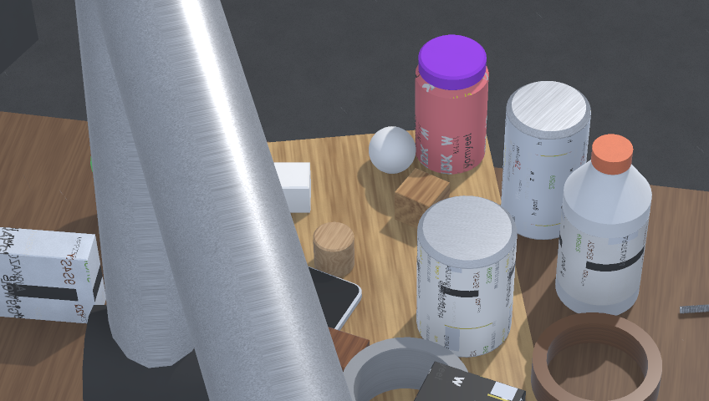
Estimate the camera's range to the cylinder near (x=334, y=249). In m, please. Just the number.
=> 1.46
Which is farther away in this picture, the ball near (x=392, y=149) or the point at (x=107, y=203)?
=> ball near (x=392, y=149)
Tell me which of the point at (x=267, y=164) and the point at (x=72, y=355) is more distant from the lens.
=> point at (x=72, y=355)
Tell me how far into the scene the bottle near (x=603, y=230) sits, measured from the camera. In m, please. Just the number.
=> 1.38
